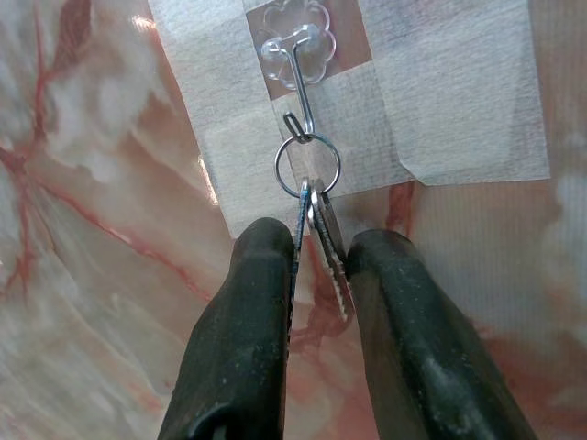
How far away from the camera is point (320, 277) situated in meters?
0.132

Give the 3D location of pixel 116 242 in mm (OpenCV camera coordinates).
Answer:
(-88, 11, 178)

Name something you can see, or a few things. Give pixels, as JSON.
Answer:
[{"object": "clear wire hook", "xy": [295, 56]}]

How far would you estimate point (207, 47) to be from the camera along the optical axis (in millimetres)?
116

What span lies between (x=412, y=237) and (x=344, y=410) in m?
0.088

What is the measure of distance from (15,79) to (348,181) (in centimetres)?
15.8

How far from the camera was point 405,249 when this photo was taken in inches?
3.79

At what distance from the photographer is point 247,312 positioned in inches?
2.52

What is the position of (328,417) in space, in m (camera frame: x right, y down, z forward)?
(0.013, 0.087, 0.163)

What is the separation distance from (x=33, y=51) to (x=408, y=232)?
0.542ft

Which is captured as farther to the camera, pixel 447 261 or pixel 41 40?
pixel 41 40

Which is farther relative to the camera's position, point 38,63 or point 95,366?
point 95,366

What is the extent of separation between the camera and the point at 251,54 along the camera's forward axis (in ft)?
0.364

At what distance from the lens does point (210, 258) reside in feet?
0.505

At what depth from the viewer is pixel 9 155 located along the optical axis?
7.43 inches

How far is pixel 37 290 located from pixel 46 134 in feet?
0.392

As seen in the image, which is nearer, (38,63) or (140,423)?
(38,63)

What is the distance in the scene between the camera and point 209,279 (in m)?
0.159
